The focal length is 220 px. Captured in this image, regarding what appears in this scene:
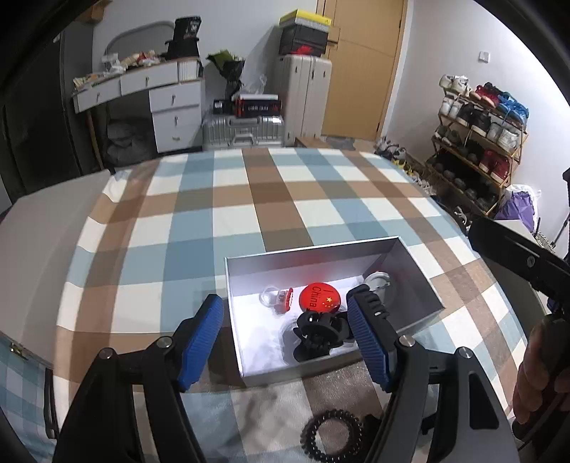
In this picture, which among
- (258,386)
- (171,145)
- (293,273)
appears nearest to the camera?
(258,386)

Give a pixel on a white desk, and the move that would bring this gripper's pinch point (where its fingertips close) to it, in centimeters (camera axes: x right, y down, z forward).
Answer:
[156, 95], offset (-78.0, -92.9, 80.1)

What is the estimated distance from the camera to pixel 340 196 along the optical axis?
1.218 ft

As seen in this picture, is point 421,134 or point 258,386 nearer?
point 258,386

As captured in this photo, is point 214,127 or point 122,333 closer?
point 122,333

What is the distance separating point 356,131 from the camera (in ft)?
6.32

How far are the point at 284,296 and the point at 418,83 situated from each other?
7.336 feet

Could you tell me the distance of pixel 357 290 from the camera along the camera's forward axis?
18.6 cm

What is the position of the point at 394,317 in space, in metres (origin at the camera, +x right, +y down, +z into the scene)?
(0.124, 0.084, 0.218)

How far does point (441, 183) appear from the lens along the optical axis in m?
1.26

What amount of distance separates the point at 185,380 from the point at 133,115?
1.98m

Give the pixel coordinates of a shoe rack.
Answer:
(482,140)

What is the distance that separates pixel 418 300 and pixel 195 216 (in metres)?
0.30

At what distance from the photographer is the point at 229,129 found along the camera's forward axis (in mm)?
1049

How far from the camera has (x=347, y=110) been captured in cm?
174.2

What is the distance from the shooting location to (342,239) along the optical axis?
0.966 ft

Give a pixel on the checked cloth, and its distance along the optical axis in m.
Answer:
(249, 199), 0.338 m

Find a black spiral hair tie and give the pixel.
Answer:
[331,432]

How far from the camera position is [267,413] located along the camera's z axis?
0.462 feet

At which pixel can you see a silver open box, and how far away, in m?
(420, 274), 0.184 m

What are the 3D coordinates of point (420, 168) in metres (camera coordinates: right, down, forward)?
(1.117, -0.616, 1.487)

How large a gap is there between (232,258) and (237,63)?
61.62 inches
